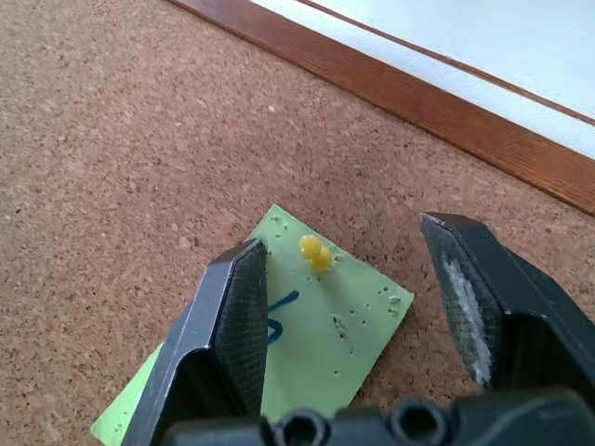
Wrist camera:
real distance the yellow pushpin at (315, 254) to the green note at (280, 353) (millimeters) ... 31
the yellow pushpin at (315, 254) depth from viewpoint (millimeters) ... 107
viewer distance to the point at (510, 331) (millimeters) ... 62
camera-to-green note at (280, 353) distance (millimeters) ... 107
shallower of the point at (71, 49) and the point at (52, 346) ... point at (52, 346)
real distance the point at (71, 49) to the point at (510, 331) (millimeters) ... 198
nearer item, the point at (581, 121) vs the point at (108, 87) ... point at (581, 121)
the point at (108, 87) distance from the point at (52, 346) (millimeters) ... 104
